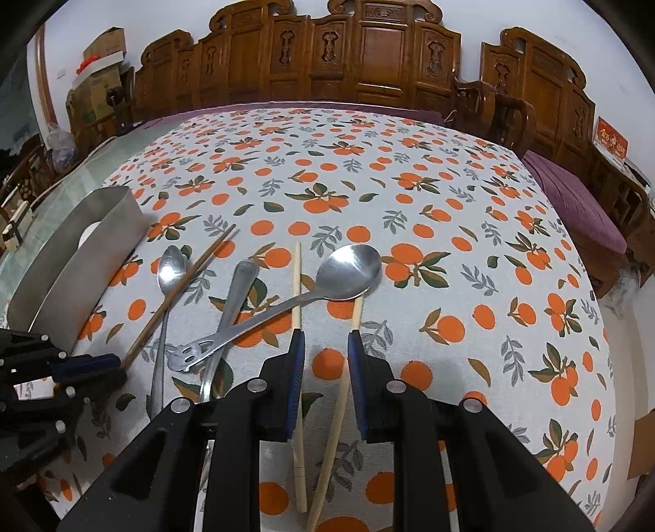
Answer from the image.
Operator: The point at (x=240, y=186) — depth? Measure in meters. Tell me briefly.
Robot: 0.274 meters or so.
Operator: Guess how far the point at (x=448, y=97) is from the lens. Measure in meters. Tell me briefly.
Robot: 0.806 meters, roughly.
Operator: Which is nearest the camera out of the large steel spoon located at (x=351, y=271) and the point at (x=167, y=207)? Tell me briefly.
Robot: Going with the large steel spoon located at (x=351, y=271).
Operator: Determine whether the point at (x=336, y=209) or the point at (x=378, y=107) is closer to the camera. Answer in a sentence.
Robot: The closer one is the point at (x=336, y=209).
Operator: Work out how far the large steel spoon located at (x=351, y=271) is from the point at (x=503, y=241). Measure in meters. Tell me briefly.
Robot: Around 0.177 meters.
